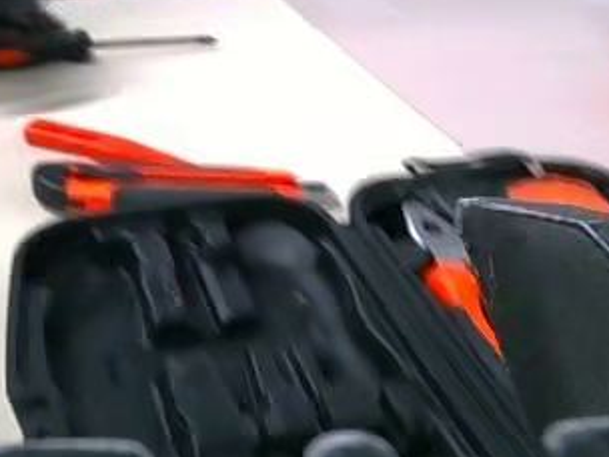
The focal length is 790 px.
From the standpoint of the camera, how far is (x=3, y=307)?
0.331 metres

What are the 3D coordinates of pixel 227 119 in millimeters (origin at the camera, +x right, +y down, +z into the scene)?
(-50, -70, 510)

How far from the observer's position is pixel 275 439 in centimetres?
26.4

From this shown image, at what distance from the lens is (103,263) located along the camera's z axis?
1.120 ft

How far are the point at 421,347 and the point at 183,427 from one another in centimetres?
9.3

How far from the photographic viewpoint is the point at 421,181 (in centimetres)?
39.9

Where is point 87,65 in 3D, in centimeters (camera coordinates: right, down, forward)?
(-15.9, -12.0, 56.5)

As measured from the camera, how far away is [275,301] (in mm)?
324

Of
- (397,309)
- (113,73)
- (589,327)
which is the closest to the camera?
(589,327)

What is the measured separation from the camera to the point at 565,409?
87mm

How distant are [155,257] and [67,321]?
0.049 m

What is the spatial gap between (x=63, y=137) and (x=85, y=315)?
15.1 centimetres

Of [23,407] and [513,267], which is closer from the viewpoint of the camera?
[513,267]

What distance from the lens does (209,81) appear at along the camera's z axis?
55.9 centimetres

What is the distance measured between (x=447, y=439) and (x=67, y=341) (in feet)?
0.462

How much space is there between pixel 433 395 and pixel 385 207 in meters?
0.119

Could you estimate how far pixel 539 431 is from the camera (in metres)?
0.092

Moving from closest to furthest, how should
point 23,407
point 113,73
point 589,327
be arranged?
1. point 589,327
2. point 23,407
3. point 113,73

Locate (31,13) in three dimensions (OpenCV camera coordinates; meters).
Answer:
(-0.183, -0.145, 0.510)

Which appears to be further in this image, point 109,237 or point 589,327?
point 109,237

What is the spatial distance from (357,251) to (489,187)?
0.310ft

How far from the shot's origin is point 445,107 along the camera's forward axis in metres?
0.557
